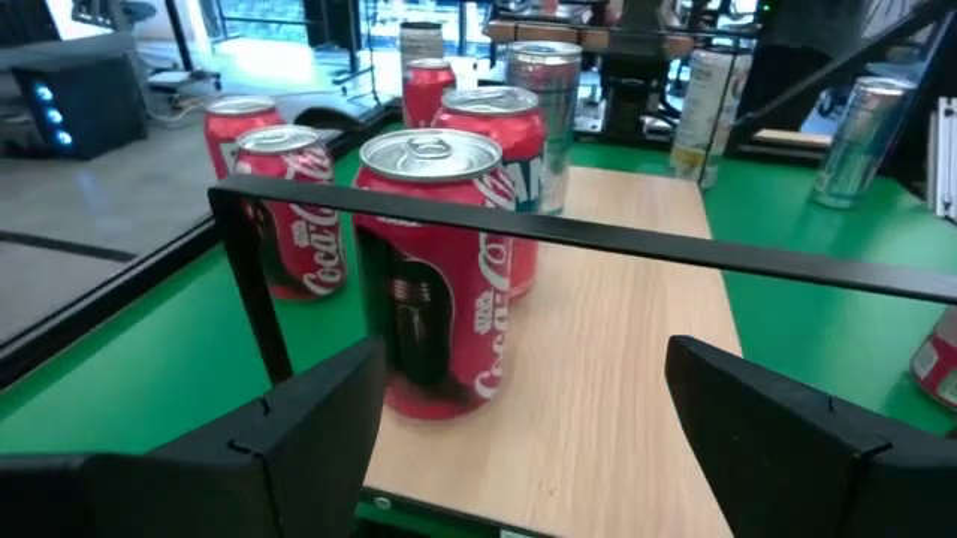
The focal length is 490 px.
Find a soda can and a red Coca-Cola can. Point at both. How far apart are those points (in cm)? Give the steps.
Soda can: at (241, 112), depth: about 38.7 cm
Red Coca-Cola can: at (434, 266), depth: about 17.8 cm
Difference in the image plane: about 21.7 cm
Depth difference = 38.7 - 17.8 = 20.9 cm
Straight-line distance = sqrt(difference in the image plane^2 + depth difference^2) = sqrt(21.7^2 + 20.9^2) = 30.1 cm
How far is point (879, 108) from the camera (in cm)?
50.7
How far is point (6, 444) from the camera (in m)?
0.257
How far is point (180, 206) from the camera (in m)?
2.357
